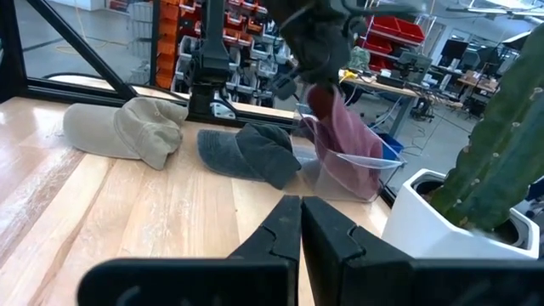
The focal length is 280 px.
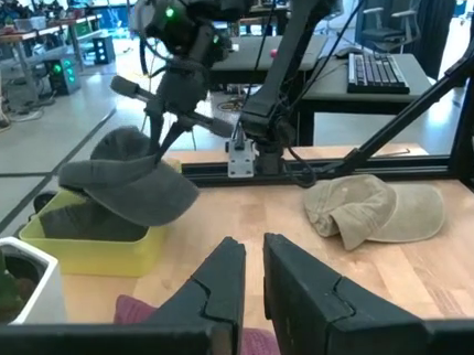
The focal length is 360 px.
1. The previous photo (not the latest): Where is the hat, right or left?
left
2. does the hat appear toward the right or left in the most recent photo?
right
